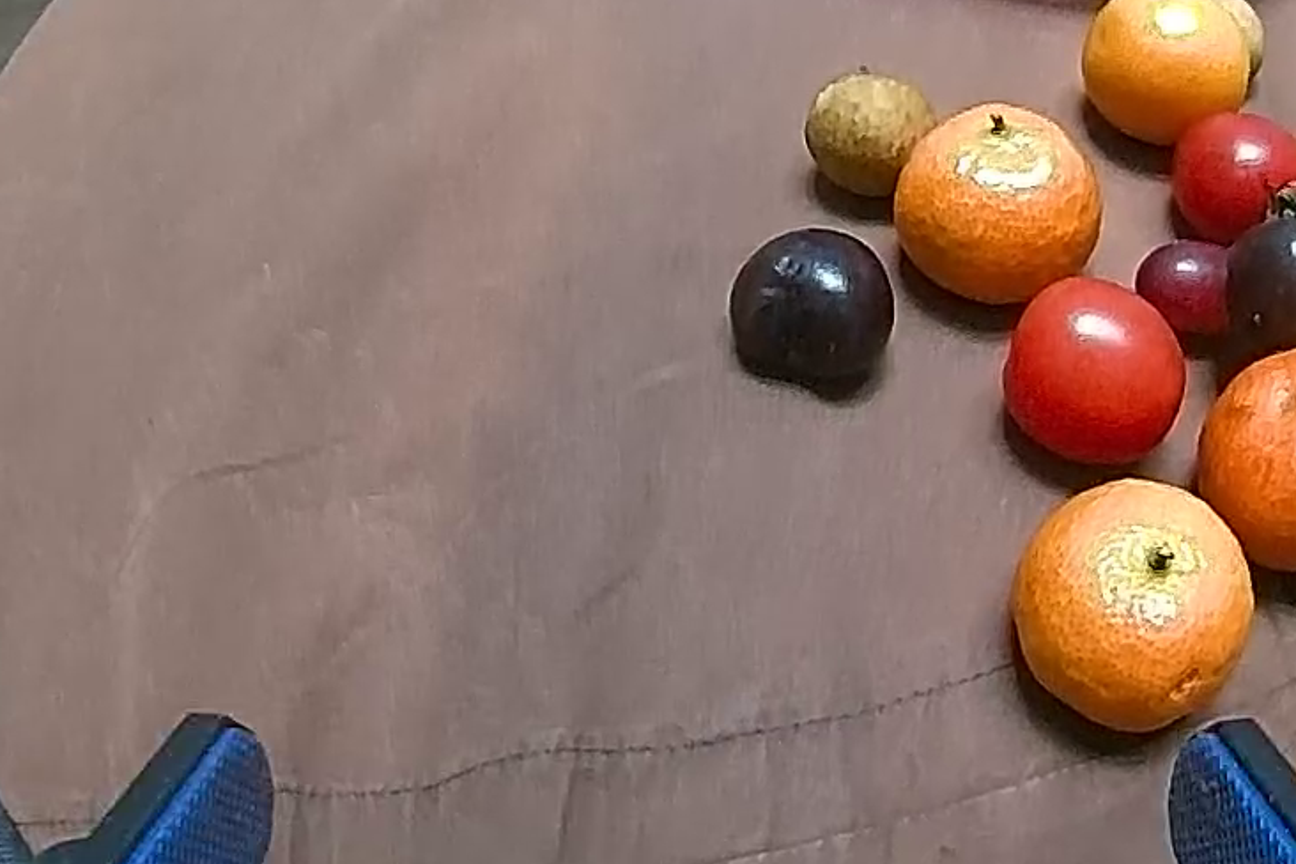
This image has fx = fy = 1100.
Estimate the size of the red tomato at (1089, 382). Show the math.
Real size ≈ 3.1 cm
Endpoints: (1055, 452), (1134, 294)
Size in the image = sqrt((1134 - 1055)^2 + (452 - 294)^2) = 177 px
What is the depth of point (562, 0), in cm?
28.5
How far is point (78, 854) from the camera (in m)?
0.077
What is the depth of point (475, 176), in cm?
24.3
